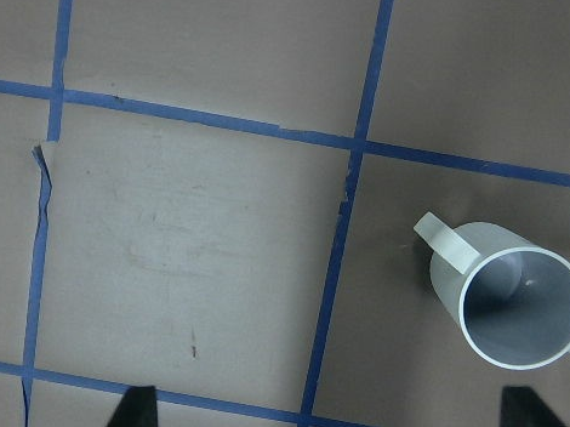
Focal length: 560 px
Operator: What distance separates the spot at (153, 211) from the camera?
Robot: Roughly 457 mm from the viewpoint.
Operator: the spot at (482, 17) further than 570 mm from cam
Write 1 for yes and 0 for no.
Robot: 0
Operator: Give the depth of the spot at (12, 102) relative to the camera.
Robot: Roughly 442 mm.
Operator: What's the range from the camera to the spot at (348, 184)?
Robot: 450 mm or so.
